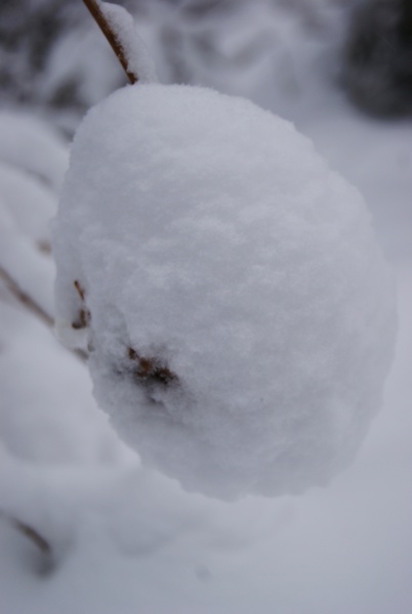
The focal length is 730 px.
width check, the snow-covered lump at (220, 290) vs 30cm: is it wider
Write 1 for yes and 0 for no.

0

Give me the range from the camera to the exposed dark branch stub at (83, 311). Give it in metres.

I'd say 0.332m.

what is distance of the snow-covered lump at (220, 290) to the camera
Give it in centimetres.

Somewhere near 28.3cm.

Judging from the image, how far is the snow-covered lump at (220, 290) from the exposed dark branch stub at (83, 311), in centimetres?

The distance is about 7.9cm.

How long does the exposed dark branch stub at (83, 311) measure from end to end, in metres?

My estimate is 0.022m.

